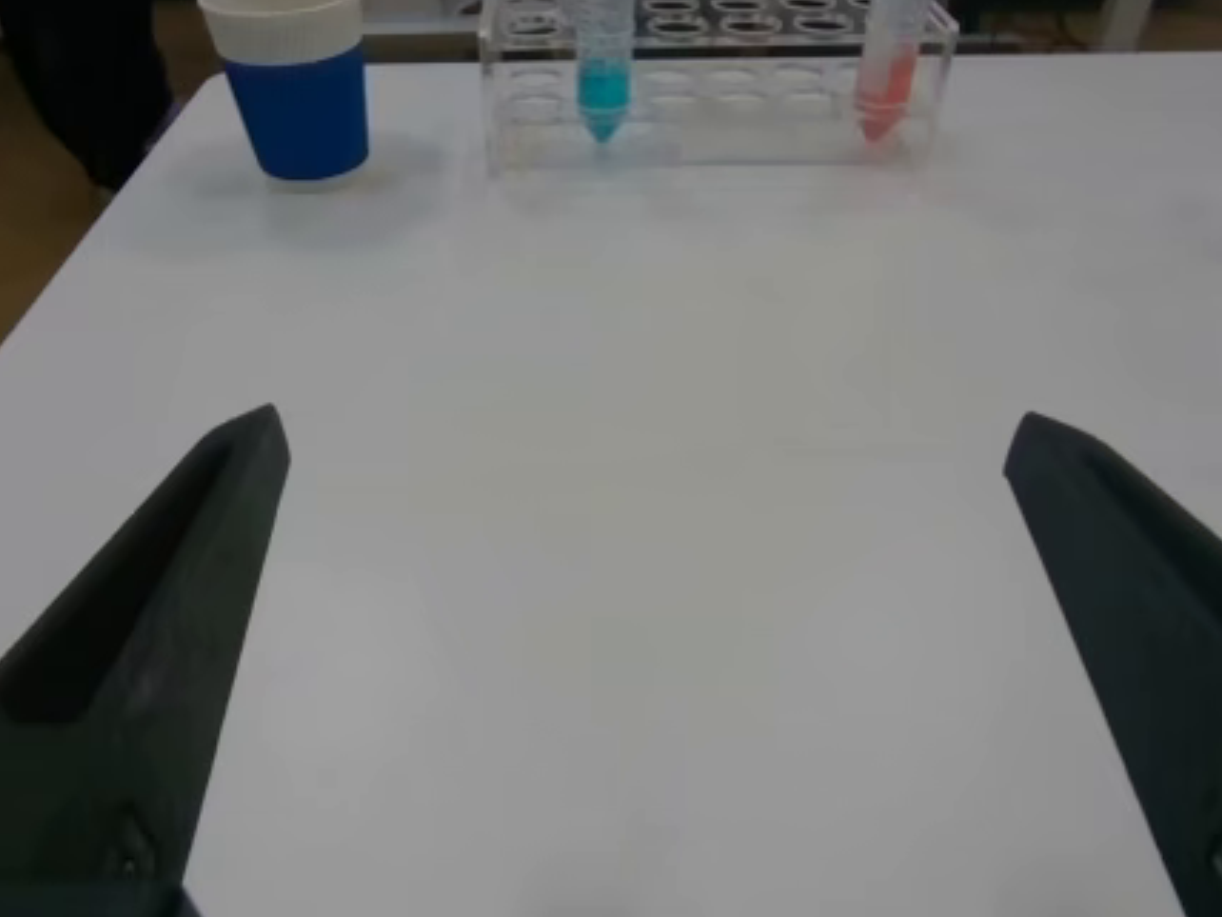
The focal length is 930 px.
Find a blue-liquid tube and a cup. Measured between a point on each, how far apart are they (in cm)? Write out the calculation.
Blue-liquid tube: at (606, 12), depth ≈ 44.5 cm
Cup: at (284, 12), depth ≈ 41.0 cm
Offset in the image plane ≈ 14.6 cm
Depth offset = 44.5 − 41.0 = 3.5 cm
Straight-line distance = √(offset in the image plane² + depth offset²) = √(14.6² + 3.5²) = 15.0 cm
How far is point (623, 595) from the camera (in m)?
0.287
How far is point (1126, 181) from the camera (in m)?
0.483
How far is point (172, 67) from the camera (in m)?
2.667
